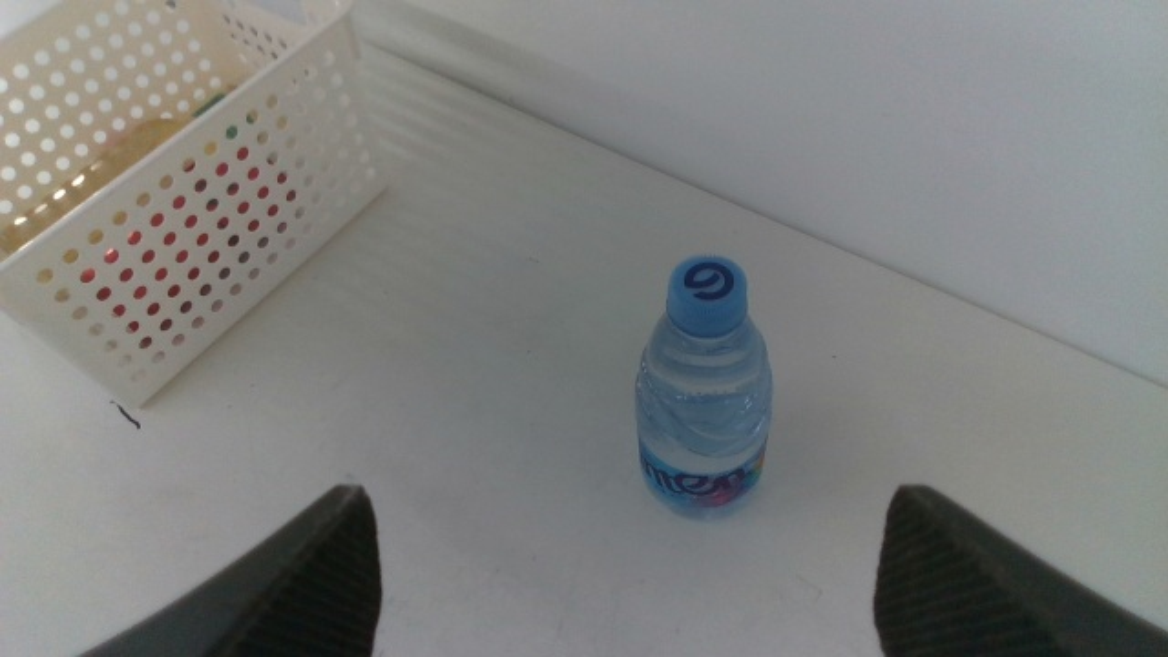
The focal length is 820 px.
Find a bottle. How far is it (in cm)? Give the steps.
Location: (703, 376)
Opposite edges: (636, 385), (771, 385)
Size in the image = 771 − 636 = 135 px
True size ≈ 6.0 cm
Depth = focal length × true size ÷ size in the image = 820 × 6.0 ÷ 135 = 36.4 cm
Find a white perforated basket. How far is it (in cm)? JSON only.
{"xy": [132, 283], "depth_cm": 44.5}
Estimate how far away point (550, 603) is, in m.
0.416
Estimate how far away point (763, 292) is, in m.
0.524
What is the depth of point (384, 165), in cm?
59.0
